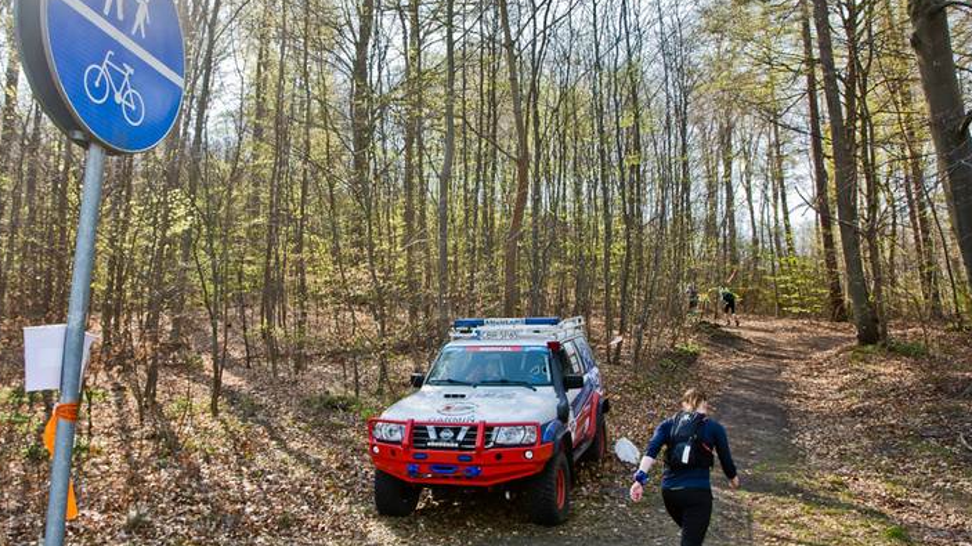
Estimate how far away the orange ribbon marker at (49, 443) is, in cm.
204.1
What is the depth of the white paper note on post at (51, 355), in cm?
201.4
